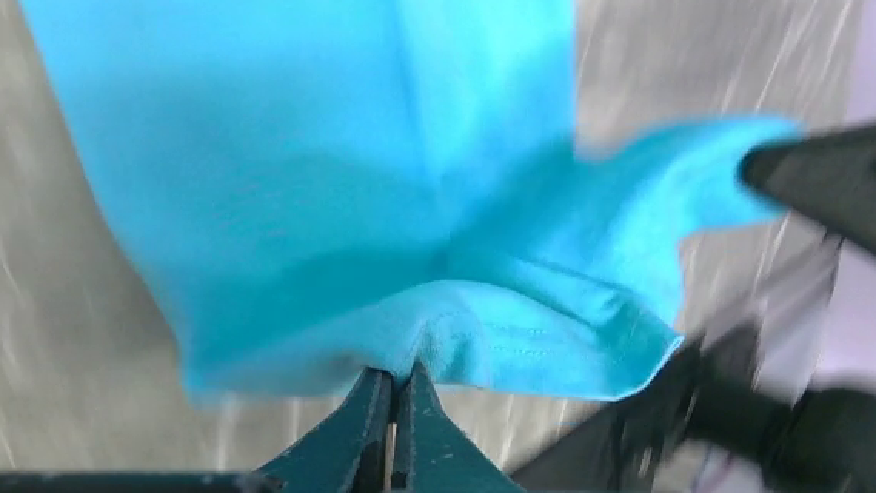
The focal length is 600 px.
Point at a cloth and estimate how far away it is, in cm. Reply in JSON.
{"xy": [320, 120], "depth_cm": 20.8}
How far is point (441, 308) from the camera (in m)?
0.15
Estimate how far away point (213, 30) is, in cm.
17.9
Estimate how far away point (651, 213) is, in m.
0.19
